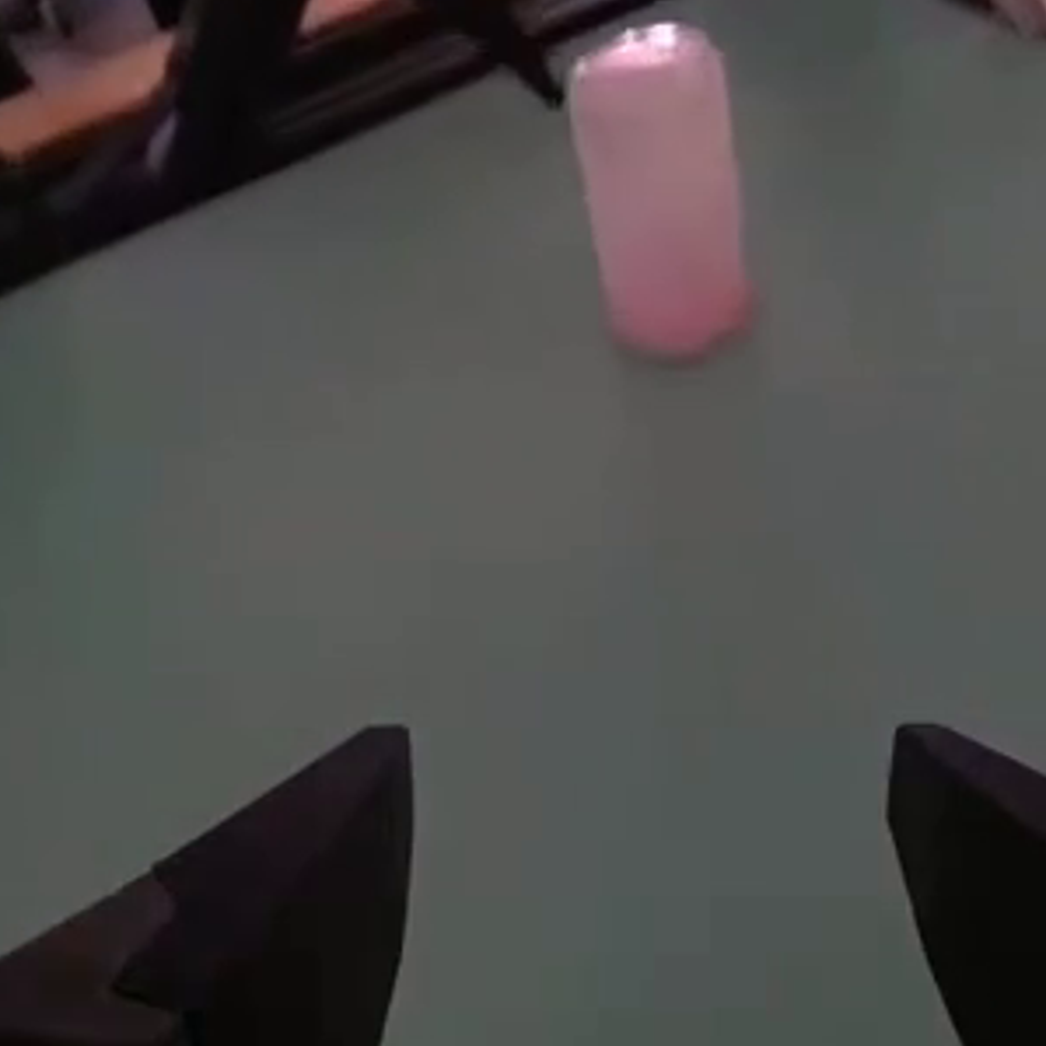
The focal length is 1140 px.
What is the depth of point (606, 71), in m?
0.236
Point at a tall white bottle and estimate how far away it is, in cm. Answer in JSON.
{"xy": [655, 141], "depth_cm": 24.6}
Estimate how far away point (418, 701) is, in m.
0.223
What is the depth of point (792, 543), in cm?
22.9
